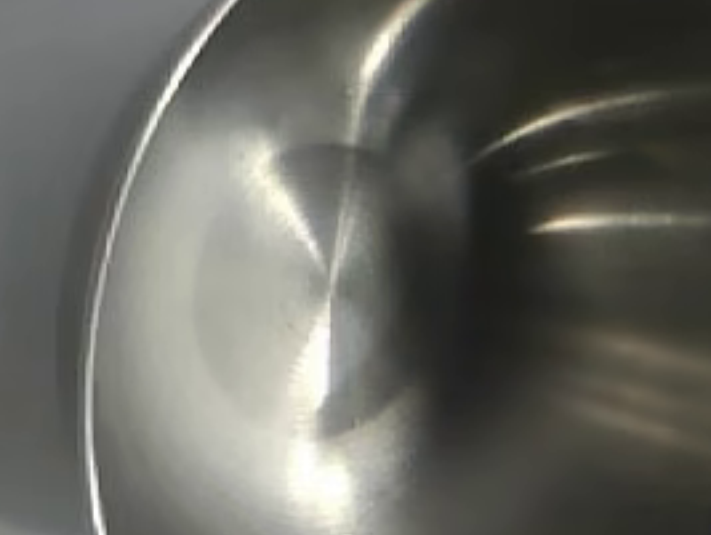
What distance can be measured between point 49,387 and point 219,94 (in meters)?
0.089

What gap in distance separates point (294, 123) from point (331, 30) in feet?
0.091

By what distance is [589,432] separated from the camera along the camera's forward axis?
1.325 ft

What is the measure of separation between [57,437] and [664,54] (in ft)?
0.615

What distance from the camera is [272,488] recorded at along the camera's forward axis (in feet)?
1.278

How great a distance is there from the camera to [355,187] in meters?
0.391

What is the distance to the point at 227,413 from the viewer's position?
37.9 centimetres

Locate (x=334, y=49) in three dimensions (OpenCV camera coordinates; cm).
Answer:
(-0.6, -6.1, 38.1)

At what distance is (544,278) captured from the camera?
0.413m

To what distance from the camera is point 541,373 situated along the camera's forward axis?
403 mm

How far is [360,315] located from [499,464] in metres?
0.058

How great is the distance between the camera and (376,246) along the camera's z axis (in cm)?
39.8

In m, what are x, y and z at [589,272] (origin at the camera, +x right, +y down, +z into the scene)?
(0.068, 0.001, 0.406)

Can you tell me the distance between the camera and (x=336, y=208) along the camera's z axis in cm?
38.9

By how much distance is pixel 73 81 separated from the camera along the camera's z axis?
0.345 metres

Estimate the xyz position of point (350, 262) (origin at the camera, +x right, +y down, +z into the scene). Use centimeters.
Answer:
(-0.2, -0.2, 39.3)

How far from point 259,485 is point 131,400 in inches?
1.89
